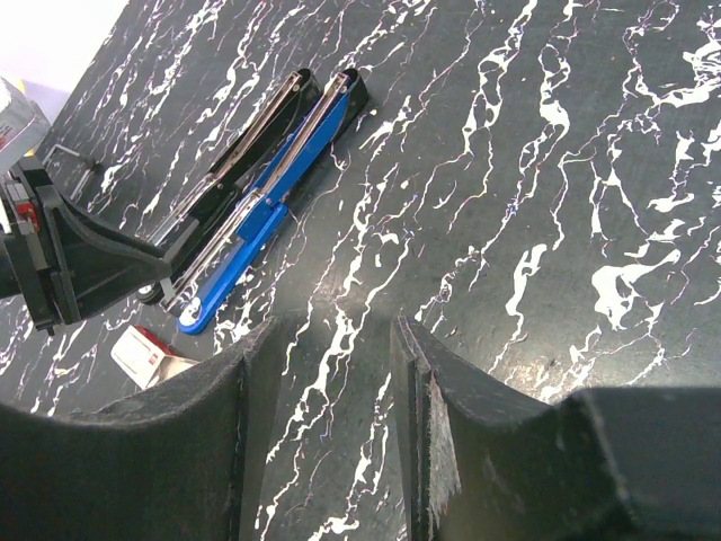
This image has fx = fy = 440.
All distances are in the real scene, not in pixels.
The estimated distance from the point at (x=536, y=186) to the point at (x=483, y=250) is 5.8 cm.
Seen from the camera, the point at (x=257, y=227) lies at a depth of 40.3 cm.
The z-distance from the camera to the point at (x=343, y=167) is 40.3 cm.
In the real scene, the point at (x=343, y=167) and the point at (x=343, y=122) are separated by 4.3 cm, point to point.
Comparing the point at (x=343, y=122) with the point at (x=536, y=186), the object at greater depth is the point at (x=343, y=122).
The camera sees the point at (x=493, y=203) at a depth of 32.2 cm.
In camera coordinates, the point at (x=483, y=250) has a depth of 31.4 cm.
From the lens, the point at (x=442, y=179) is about 34.9 cm away.
